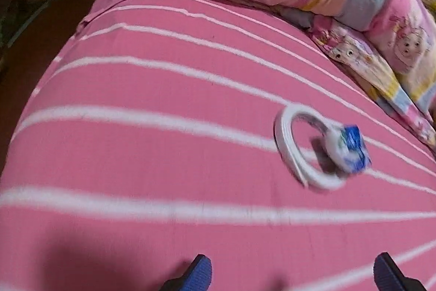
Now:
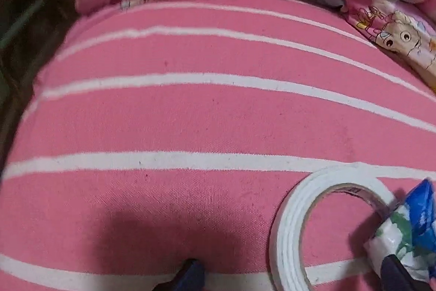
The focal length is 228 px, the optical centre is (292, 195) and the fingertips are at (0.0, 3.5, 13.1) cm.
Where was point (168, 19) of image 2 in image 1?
[207, 10]
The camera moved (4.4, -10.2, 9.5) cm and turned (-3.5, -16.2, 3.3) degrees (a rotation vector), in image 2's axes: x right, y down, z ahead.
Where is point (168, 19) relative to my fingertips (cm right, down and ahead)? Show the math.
Match in image 1: (207, 10)
Lens distortion: large, but it has little effect on this depth
Without the rotation = (207, 10) rotated by (3.5, 16.2, -3.3) degrees = (262, 3)
Shift in x = 262 - 168 = 94 px
Pixels from centre = 262 - 292 = -30 px
Depth = (focal length · move right - pixels from centre · move ahead) / shift = (228 · 4.4 - (-30) · 9.5) / 94 = (1003.2 - (-285)) / 94 = 1288.2 / 94 = 13.7 cm
Right of the camera ≈ -11.3 cm
Down from the camera ≈ -16.1 cm
From the fingertips = (right, down, depth) - fingertips = (-11.3, -16.1, 13.7) - (0.0, 3.5, 13.1) = (-11.3, -19.6, 0.6) cm
Is that point where the fingertips would close? no
